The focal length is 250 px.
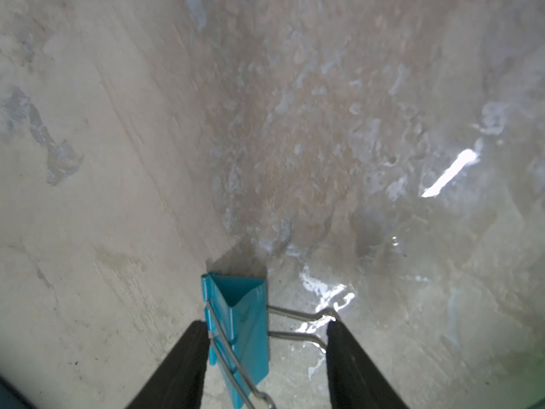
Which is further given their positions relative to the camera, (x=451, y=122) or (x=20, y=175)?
(x=20, y=175)

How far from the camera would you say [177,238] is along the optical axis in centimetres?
13.6

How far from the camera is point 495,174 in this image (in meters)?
0.095

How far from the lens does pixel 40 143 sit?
0.472 ft

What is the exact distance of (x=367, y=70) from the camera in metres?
0.096

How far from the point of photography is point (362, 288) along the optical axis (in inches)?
4.65

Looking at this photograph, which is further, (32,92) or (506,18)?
(32,92)

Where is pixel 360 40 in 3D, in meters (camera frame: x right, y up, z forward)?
(0.033, 0.058, 0.094)

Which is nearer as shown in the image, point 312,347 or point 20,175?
point 312,347

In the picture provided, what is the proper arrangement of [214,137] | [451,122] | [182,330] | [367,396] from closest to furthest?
1. [367,396]
2. [451,122]
3. [214,137]
4. [182,330]

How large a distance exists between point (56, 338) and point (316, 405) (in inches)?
7.33

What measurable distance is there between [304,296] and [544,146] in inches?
4.19

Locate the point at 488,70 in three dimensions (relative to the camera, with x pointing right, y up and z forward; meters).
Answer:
(0.075, 0.044, 0.088)

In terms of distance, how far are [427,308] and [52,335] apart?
243mm

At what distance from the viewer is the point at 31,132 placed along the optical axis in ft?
0.470

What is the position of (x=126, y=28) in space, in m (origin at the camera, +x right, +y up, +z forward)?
(-0.069, 0.078, 0.114)

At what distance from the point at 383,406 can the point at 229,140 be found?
0.101 metres

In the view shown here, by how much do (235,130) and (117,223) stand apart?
0.089 metres

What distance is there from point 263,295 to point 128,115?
0.357 ft

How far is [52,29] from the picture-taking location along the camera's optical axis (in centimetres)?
12.4

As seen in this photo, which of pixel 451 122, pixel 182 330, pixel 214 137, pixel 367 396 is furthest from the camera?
pixel 182 330

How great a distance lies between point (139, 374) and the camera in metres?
0.170

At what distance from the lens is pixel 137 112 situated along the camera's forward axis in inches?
4.88
